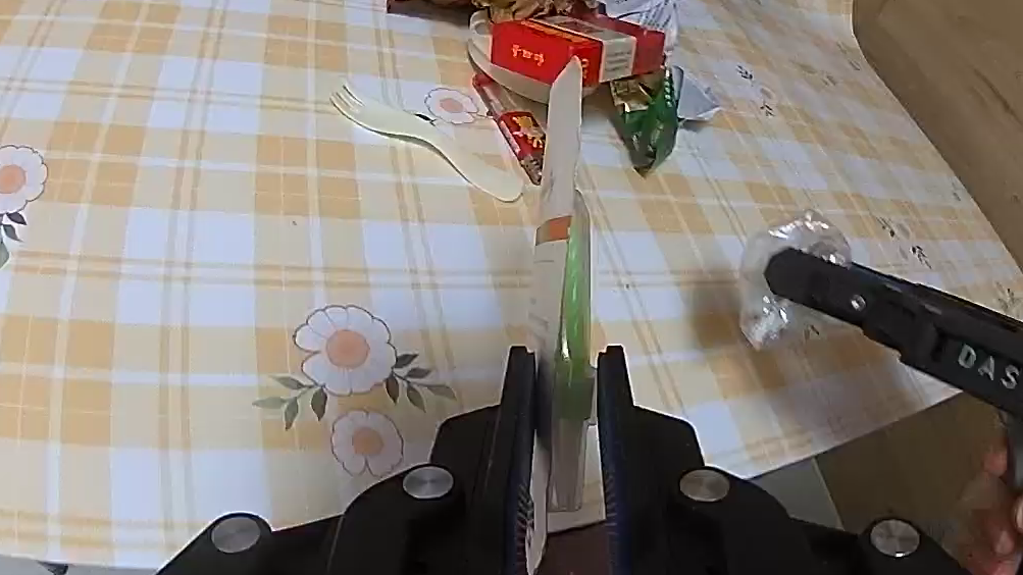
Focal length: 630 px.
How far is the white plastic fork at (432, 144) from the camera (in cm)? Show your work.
True size ≈ 11.5 cm
Edge pixels: (333, 91), (522, 192)
Size in the image = √((522 - 333)² + (192 - 91)²) = 214 px
Distance = focal length · true size / size in the image = 630 · 11.5 / 214 = 33.9 cm
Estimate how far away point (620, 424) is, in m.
0.088
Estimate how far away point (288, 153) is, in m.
0.278
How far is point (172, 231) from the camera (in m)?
0.223
